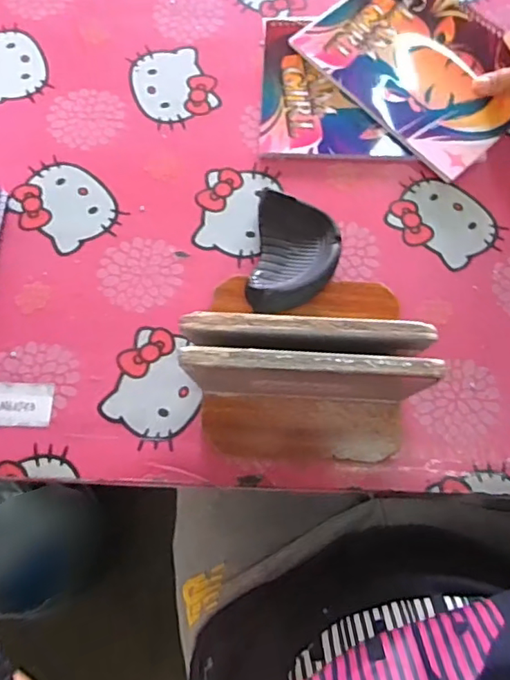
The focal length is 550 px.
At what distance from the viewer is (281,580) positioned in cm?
47.8

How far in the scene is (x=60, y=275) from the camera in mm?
453

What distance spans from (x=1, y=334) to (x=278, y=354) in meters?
0.25

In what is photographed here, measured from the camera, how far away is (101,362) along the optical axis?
0.43 meters

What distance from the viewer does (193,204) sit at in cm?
45.9

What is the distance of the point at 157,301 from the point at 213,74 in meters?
0.22

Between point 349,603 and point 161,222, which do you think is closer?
point 349,603

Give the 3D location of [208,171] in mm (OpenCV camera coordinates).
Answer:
(-40, -147, 465)

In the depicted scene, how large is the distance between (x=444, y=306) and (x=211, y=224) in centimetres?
20.4

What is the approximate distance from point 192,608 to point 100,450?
0.19 m

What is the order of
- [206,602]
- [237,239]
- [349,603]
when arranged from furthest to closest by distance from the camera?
[206,602] → [237,239] → [349,603]

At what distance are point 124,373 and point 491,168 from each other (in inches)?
13.82

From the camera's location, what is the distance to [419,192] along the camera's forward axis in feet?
1.48

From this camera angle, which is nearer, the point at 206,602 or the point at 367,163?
the point at 367,163

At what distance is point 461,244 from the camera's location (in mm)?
437

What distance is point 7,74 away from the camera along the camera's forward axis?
49.7 cm

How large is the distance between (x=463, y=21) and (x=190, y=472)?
459 mm

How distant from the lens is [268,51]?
0.48 meters

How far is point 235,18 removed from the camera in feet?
1.64

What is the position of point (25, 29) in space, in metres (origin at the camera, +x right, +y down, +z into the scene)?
(-0.218, -0.295, 0.508)

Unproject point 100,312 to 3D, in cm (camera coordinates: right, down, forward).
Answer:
(-12.2, -2.3, 44.4)

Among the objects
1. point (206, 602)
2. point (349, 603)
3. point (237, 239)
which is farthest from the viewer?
point (206, 602)
